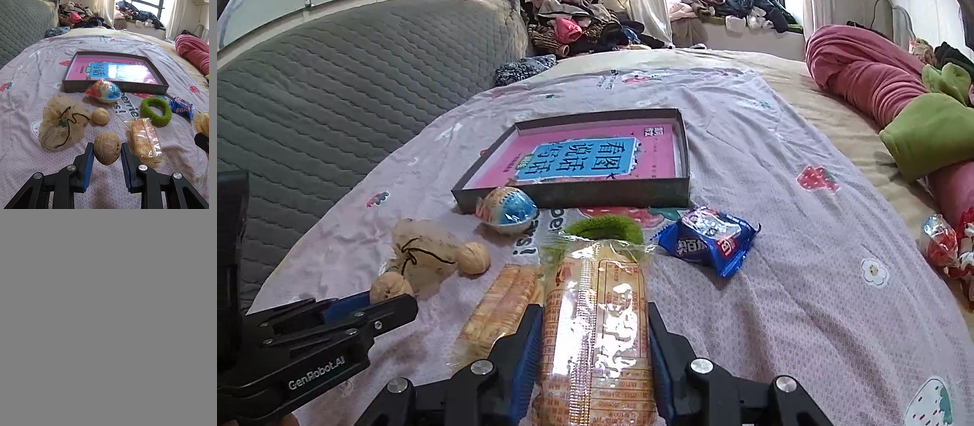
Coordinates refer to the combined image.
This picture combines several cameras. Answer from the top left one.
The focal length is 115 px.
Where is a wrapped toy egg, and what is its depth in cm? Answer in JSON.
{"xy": [105, 91], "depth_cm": 23.6}
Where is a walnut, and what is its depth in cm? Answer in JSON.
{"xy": [107, 150], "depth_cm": 10.1}
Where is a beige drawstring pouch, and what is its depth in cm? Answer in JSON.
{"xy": [62, 122], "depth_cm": 17.5}
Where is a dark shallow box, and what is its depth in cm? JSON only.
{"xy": [141, 87], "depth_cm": 29.3}
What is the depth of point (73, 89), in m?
0.279
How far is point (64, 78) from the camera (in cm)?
27.5
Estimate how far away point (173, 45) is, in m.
1.131
